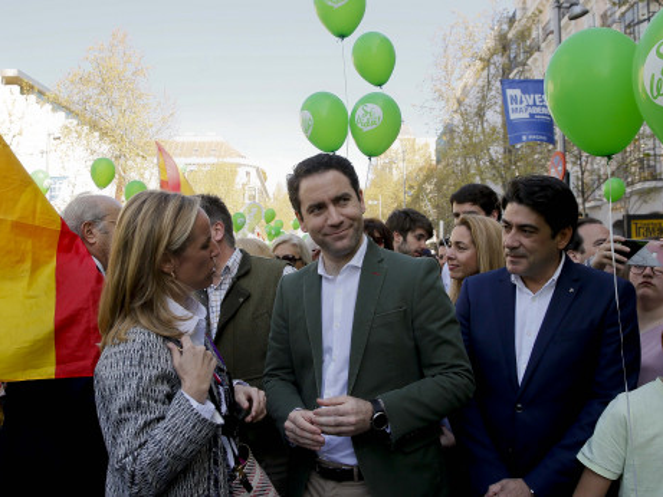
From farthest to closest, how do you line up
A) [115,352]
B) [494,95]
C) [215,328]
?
[494,95] > [215,328] > [115,352]

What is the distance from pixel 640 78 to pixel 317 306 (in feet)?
5.59

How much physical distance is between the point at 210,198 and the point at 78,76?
73.7ft

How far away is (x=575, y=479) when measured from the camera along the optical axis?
2374mm

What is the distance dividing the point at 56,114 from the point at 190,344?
38154 millimetres

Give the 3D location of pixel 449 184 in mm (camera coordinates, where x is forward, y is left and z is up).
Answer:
(24678, -4726, 2564)

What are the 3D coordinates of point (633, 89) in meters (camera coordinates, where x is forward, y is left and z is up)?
(2.94, -1.44, 0.76)

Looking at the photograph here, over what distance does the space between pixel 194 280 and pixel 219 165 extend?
4468cm

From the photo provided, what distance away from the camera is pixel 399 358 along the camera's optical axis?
2338 millimetres

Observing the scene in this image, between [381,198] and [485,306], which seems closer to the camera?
[485,306]

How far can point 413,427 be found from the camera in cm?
219

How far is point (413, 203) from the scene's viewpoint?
35662 mm

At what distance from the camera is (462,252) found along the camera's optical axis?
4095 mm

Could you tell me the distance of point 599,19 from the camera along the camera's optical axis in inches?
1027

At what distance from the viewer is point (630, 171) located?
2132 cm

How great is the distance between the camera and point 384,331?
92.0 inches

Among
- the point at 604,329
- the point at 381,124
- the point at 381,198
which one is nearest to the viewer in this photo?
the point at 604,329

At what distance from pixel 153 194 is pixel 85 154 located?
92.8 ft

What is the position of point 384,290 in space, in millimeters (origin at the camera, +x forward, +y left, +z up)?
(2393, -207, -165)

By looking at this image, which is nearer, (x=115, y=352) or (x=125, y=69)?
(x=115, y=352)

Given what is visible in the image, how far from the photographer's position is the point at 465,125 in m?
21.5

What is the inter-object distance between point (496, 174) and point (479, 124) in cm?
209
